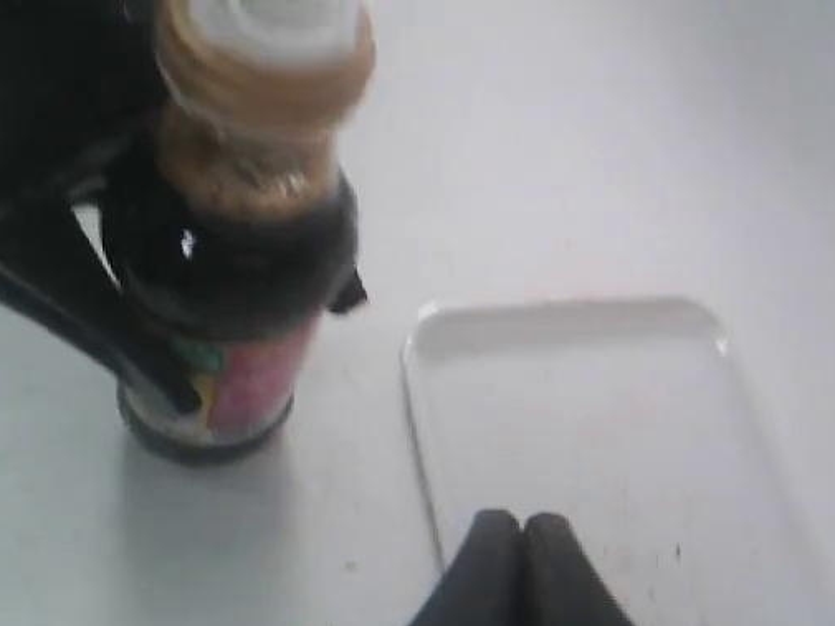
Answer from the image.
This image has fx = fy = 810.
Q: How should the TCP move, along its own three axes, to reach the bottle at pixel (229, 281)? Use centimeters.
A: 7.3 cm left, 1.8 cm up and 10.1 cm forward to get there.
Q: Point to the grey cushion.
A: I don't see the grey cushion anywhere in the frame.
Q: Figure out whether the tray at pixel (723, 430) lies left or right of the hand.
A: It's right for the tray at pixel (723, 430).
